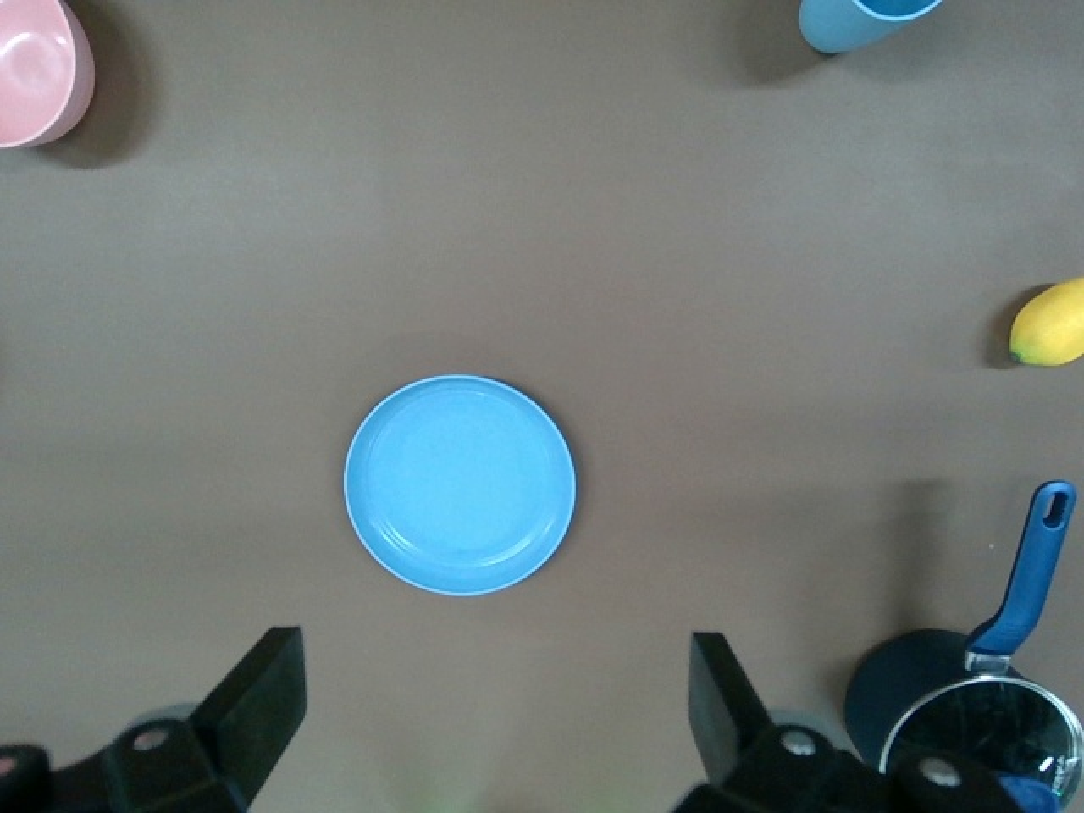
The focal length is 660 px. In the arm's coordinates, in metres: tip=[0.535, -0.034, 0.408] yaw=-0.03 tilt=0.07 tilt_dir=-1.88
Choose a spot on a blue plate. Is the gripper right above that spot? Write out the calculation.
Blue plate: at (461, 475)
Going straight down, the gripper lands at: (537, 393)
Error right in the image ≈ -0.068 m
Error up in the image ≈ -0.070 m
Image right, in the arm's axes = (cos(yaw), sin(yaw)) = (cos(-0.03), sin(-0.03)) = (1.000, -0.030)
Image up, in the arm's axes = (-sin(yaw), cos(yaw)) = (0.030, 1.000)
Move = error right * image right + error up * image up = -0.068 * (1.000, -0.030) + (-0.070) * (0.030, 1.000) = (-0.070, -0.068) m
New position = tip + move = (0.535, -0.034) + (-0.070, -0.068) = (0.465, -0.102) m
Distance to move = sqrt((-0.070)^2 + (-0.068)^2) = 0.098 m
Lined up (within 0.02 m)? 0.098 >= 0.02, so no
